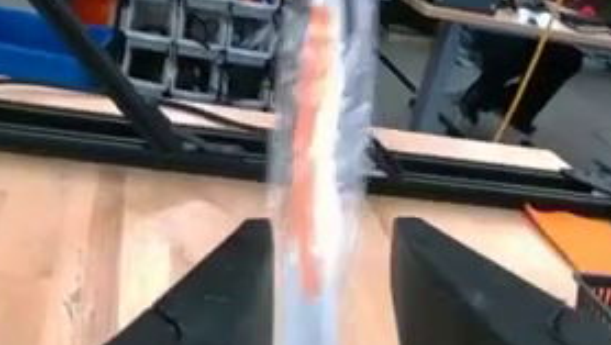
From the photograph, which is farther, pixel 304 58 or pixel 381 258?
pixel 381 258

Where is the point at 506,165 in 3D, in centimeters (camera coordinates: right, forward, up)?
(22.8, 83.1, 0.9)

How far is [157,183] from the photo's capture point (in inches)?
24.99

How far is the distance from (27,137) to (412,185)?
372 mm

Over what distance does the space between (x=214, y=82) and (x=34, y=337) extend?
6.246ft

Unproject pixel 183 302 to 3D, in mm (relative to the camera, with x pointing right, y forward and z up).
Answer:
(-13, 76, -14)

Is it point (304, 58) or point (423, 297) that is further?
point (304, 58)

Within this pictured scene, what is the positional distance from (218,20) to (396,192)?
1.625 m

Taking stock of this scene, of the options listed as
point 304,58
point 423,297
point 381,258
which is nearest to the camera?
point 423,297

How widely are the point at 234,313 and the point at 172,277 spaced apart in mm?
453

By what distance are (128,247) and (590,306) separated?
1.116 feet

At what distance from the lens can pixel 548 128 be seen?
3.778 m

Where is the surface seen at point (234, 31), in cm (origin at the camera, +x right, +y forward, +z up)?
(-23.0, 223.1, 44.9)

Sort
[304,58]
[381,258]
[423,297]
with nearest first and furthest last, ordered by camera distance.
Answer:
[423,297] → [304,58] → [381,258]

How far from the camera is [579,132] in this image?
3.848 m

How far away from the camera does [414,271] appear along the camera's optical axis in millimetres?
95

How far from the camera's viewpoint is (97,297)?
47.2cm

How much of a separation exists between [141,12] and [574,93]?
320.8cm

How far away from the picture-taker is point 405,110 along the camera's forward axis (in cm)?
331.5

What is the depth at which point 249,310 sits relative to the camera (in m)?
0.075

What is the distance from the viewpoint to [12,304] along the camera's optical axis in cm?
44.7

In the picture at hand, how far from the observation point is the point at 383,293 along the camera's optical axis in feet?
1.843
